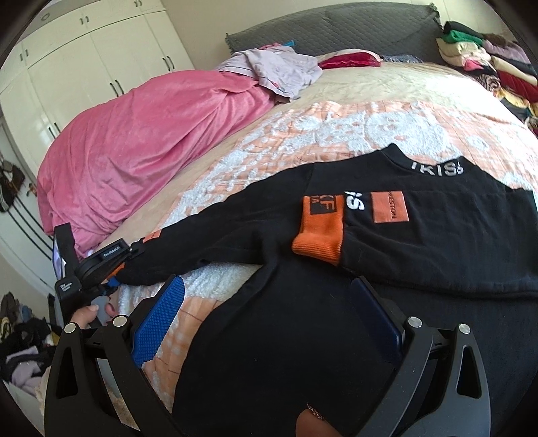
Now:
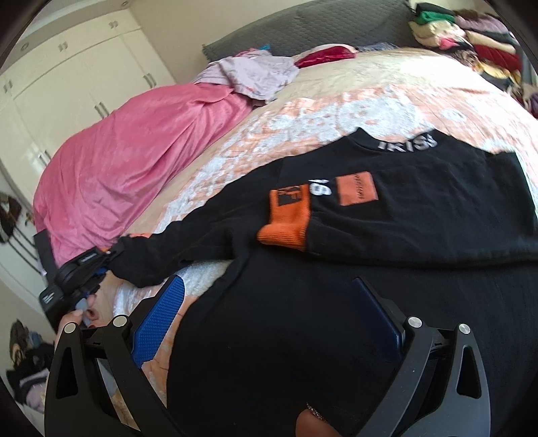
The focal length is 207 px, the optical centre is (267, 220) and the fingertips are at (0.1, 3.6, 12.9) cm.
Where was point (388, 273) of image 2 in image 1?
[415, 296]
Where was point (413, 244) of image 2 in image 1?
[440, 271]
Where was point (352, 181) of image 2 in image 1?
[386, 199]
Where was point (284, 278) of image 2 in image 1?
[316, 292]
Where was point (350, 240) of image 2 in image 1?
[384, 260]
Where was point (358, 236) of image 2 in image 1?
[391, 257]
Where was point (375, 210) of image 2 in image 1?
[406, 231]
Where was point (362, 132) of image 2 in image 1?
[395, 149]
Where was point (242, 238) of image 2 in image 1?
[271, 243]
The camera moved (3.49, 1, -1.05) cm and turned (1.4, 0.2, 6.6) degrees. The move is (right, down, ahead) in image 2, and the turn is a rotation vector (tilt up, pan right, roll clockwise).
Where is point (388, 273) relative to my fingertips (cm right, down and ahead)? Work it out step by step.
In image 1: (415, 296)
Lens distortion: too large to triangulate
Depth by eye ≈ 14.4 cm
Right of the camera ≈ 9.9 cm
Down from the camera ≈ 4.3 cm
From the fingertips = (right, down, depth) − fingertips = (9.9, 4.3, 14.4) − (0.1, 3.6, 12.9) = (9.8, 0.7, 1.5) cm
Between the fingers? no
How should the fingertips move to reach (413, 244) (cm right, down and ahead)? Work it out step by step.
In image 1: (440, 271)
Lens distortion: too large to triangulate
Depth by eye ≈ 14.4 cm
Right of the camera ≈ 12.5 cm
Down from the camera ≈ 2.0 cm
From the fingertips = (right, down, depth) − fingertips = (12.5, 2.0, 14.4) − (0.1, 3.6, 12.9) = (12.4, -1.6, 1.5) cm
Between the fingers? no
